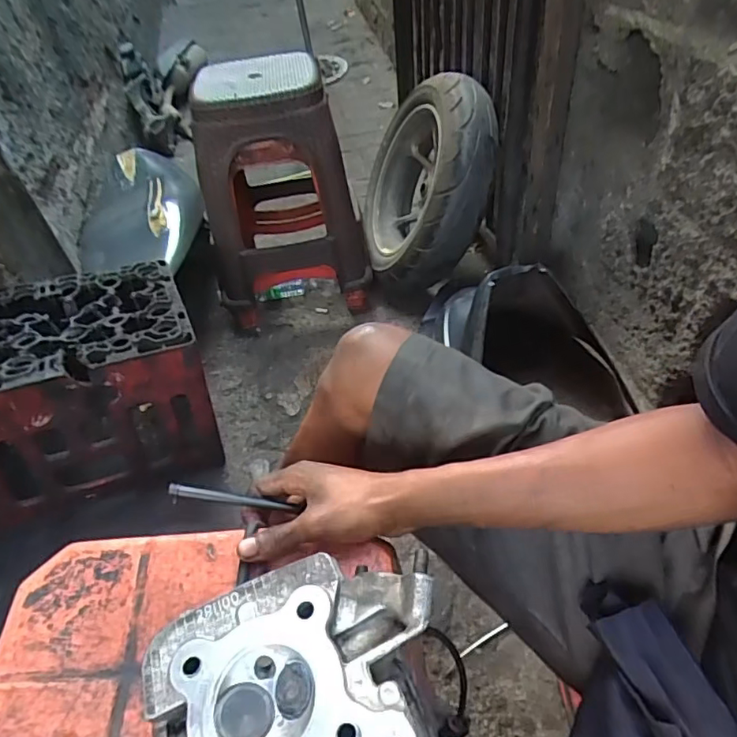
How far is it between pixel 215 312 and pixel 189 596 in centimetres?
114.5

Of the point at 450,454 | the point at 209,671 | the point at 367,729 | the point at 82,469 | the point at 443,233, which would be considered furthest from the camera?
the point at 443,233

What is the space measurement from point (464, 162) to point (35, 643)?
3.410ft

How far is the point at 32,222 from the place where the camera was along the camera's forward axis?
102.0cm

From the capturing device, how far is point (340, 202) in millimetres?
1212

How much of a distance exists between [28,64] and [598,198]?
1.402 meters

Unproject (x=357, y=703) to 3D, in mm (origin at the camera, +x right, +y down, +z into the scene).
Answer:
(-5, 154, 248)

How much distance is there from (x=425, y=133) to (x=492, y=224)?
0.282 m

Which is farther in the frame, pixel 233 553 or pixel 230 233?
pixel 230 233

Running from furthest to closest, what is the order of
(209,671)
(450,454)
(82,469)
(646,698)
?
(82,469), (450,454), (646,698), (209,671)

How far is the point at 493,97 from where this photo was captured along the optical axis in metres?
1.130

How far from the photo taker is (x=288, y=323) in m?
1.388

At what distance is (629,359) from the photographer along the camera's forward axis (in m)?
0.994

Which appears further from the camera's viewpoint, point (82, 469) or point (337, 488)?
point (82, 469)

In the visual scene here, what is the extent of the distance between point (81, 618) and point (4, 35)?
145.7 centimetres

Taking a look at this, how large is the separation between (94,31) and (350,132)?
105.9 centimetres

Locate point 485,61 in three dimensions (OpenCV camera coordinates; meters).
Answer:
(0.260, -0.682, 1.196)

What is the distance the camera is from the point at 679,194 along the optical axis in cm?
78.2

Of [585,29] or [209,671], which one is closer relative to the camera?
[209,671]

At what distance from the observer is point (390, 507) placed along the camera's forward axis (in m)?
0.388

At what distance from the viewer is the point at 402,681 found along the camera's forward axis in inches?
11.40

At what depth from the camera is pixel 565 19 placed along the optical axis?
2.829 feet

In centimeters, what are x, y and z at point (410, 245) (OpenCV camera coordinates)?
(9.3, -27.2, 119.2)
